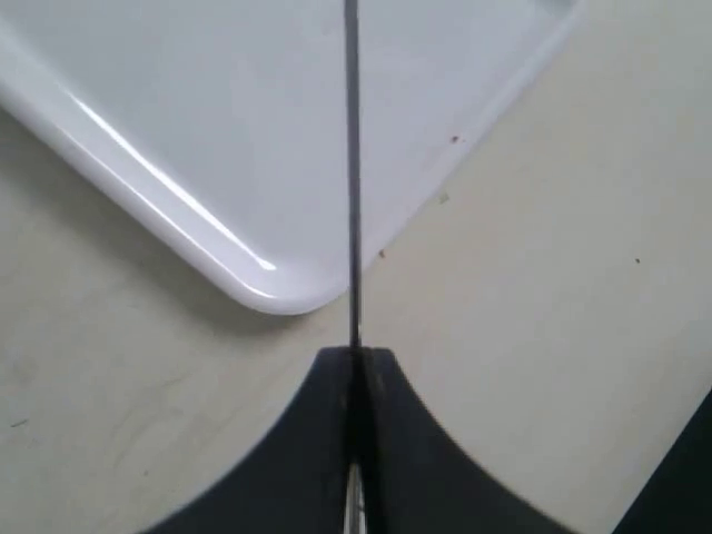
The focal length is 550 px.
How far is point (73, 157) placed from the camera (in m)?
0.168

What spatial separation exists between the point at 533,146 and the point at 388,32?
77 mm

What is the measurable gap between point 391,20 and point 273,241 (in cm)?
9.2

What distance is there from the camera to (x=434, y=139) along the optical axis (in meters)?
0.213

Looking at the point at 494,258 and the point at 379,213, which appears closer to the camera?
the point at 379,213

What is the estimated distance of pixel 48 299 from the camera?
17.6cm

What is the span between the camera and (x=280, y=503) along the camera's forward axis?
63 mm

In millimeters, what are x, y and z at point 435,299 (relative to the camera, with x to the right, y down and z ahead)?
(33, 23, 222)

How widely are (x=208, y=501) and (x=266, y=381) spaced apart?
0.461 ft

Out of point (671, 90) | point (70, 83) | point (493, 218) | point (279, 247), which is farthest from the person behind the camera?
point (671, 90)

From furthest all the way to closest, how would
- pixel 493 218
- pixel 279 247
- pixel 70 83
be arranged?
pixel 493 218 → pixel 279 247 → pixel 70 83

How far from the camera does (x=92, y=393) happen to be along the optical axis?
0.599 ft

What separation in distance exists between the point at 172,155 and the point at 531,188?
14.4 centimetres

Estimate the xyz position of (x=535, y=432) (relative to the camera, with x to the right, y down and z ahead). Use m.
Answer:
(0.081, 0.084, 0.246)

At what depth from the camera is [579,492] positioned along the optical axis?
0.844ft

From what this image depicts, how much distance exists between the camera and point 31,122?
16.3 cm

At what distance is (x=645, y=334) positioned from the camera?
26.1 cm

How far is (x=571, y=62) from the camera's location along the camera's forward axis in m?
0.232

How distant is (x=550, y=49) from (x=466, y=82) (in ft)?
0.127

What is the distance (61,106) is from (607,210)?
0.218m

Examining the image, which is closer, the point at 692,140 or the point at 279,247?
the point at 279,247

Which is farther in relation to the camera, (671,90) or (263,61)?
(671,90)

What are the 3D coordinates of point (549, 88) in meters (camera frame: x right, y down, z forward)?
(0.081, -0.064, 0.229)
